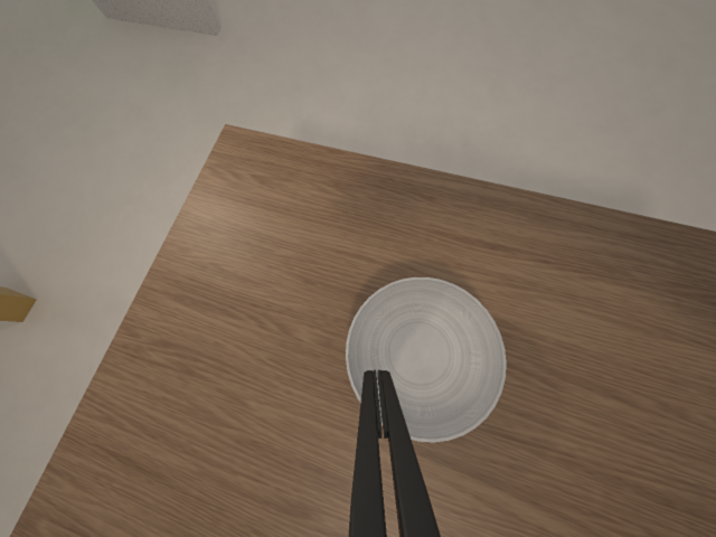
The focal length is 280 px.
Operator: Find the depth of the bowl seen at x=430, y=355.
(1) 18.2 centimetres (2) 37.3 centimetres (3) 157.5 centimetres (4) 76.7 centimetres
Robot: 2
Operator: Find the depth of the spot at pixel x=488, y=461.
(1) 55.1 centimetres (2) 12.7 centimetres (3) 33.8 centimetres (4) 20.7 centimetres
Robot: 3
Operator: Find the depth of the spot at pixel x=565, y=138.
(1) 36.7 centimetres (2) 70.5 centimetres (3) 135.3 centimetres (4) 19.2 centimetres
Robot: 3
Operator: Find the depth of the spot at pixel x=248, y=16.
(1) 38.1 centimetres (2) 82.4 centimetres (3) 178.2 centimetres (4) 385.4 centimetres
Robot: 3
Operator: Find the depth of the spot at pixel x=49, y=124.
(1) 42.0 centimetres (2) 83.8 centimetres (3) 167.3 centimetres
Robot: 3
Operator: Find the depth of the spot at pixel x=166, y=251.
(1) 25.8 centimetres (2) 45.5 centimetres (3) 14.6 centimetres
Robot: 2
